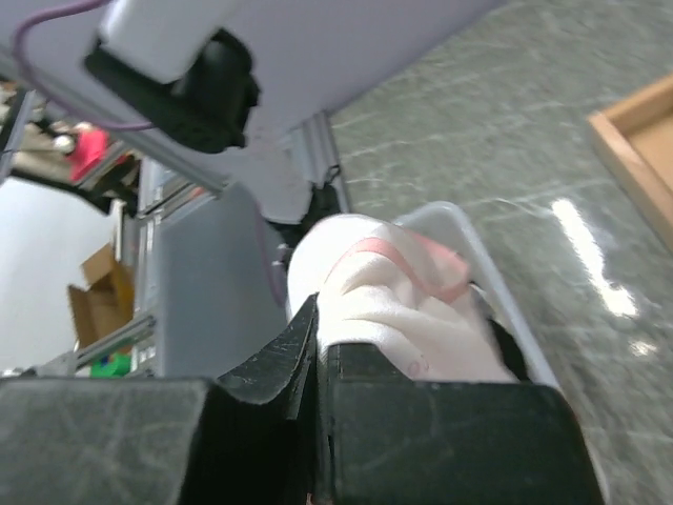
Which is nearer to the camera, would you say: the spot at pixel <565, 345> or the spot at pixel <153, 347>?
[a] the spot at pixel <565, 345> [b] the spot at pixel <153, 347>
[a]

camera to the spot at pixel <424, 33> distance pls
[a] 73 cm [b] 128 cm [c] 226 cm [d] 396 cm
[a]

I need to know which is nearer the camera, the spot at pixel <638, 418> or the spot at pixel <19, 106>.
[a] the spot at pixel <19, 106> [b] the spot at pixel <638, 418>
[b]

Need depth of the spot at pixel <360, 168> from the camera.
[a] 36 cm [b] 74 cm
[b]

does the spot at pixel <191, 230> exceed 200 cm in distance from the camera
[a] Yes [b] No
[b]

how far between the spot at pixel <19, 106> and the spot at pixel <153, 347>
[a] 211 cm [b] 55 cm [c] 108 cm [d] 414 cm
[b]

